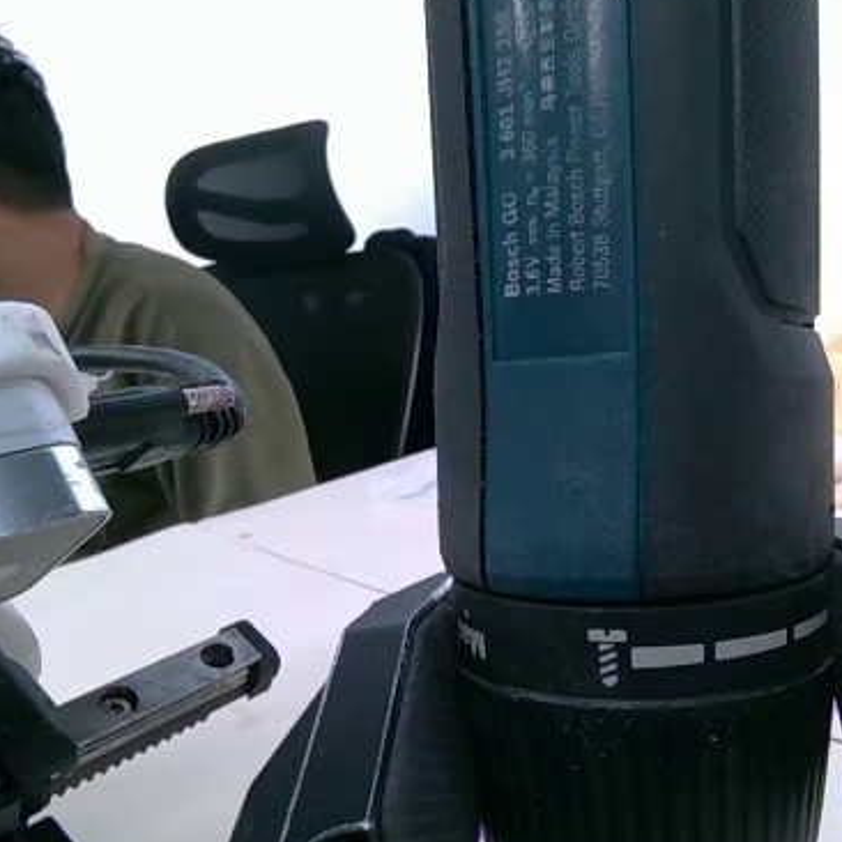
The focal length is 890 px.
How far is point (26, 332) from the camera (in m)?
0.082
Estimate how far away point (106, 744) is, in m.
0.124
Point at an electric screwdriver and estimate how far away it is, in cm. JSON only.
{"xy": [636, 419], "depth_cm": 7.2}
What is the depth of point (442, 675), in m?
0.081
